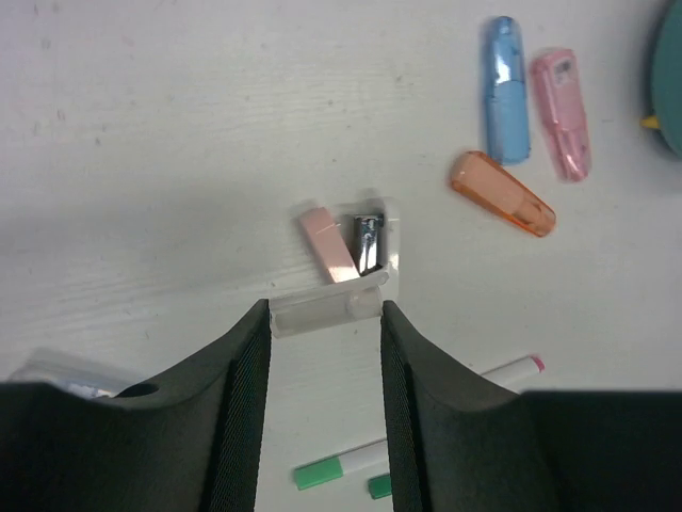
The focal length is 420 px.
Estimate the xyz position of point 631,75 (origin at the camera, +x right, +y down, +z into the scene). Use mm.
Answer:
(196, -127, 284)

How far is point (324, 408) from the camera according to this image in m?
0.268

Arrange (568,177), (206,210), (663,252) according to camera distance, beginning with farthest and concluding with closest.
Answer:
(663,252) > (568,177) > (206,210)

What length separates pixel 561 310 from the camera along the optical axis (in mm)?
311

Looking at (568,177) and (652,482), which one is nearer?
(652,482)

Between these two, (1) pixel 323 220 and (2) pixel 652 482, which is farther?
(1) pixel 323 220

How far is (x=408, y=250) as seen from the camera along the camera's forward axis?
0.859 ft

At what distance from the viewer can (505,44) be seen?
0.788 feet

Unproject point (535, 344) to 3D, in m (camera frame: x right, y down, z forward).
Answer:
(0.141, 0.064, 0.310)

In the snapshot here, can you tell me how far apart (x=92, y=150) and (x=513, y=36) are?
23.8 centimetres

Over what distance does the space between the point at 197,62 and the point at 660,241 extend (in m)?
0.355

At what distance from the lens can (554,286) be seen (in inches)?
11.96

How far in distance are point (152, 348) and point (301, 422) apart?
0.337ft

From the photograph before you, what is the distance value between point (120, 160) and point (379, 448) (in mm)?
238

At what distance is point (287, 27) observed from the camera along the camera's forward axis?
8.39 inches

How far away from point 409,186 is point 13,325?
0.735ft

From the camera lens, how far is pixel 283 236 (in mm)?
236

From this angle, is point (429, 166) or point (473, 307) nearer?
point (429, 166)

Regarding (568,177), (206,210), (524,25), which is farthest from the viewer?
(568,177)

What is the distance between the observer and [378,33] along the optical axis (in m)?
0.228

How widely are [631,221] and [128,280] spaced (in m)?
0.347

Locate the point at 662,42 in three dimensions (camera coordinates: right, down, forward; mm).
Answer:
(200, -138, 262)

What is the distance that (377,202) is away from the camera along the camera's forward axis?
0.248 meters
